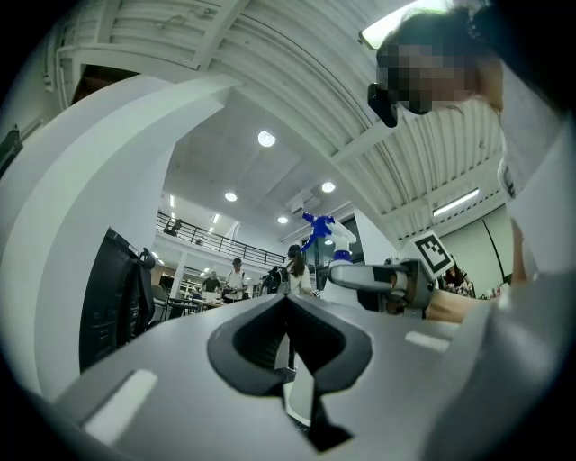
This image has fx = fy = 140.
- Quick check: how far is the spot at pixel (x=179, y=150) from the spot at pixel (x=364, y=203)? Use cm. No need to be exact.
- Roughly 632 cm.
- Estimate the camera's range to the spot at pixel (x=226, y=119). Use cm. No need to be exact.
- That's 326 cm.
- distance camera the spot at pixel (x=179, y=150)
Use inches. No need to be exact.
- Looks like 156 in.
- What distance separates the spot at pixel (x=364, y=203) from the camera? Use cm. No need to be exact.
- Its depth is about 199 cm.
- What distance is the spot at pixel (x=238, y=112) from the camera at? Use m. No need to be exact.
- Looks like 3.13 m.
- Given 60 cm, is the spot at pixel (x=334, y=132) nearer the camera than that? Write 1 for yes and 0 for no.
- 0
